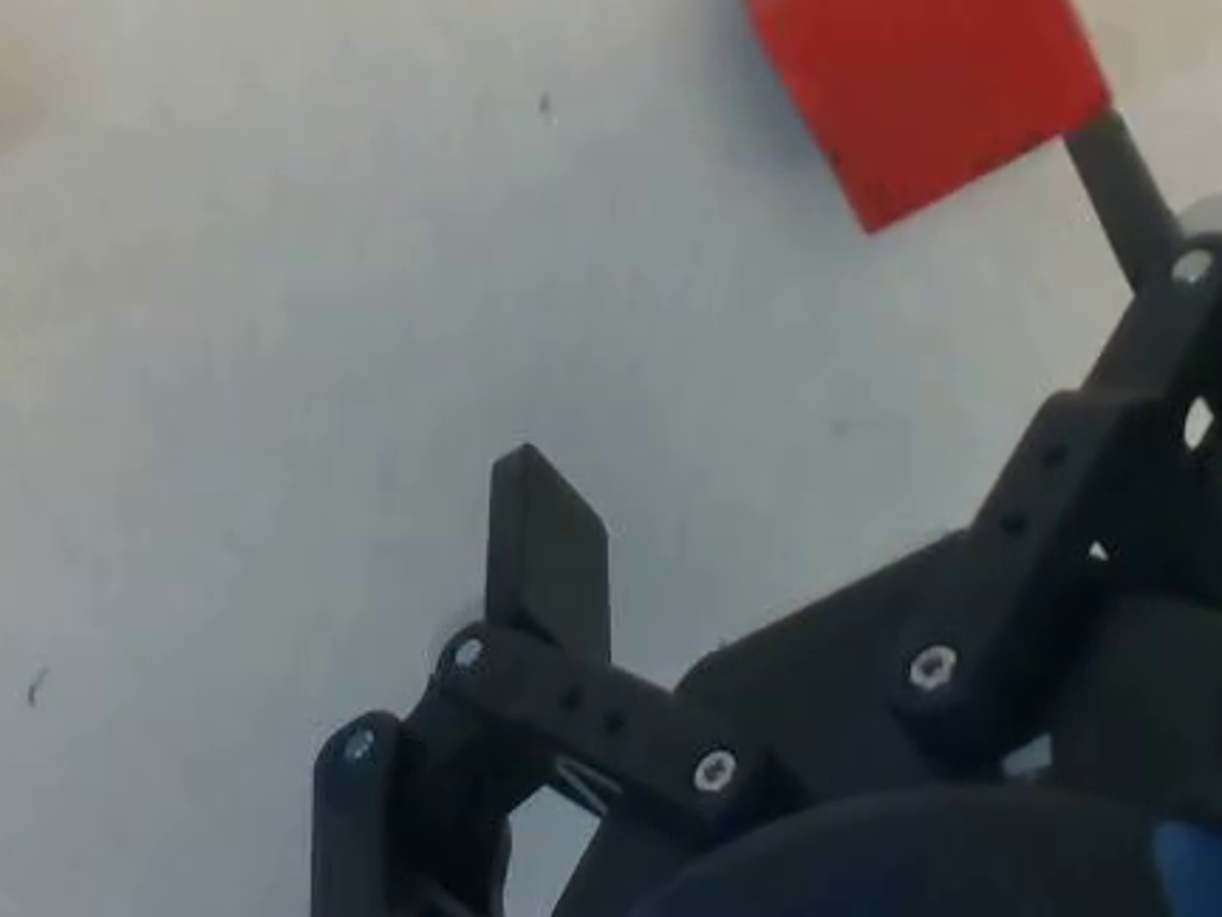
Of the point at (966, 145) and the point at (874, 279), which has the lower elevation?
the point at (874, 279)
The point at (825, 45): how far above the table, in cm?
approximately 5.1 centimetres
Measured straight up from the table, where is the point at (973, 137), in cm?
approximately 5.1 centimetres
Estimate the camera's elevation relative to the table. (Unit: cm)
approximately 33.8 centimetres
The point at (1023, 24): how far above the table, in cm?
approximately 5.1 centimetres
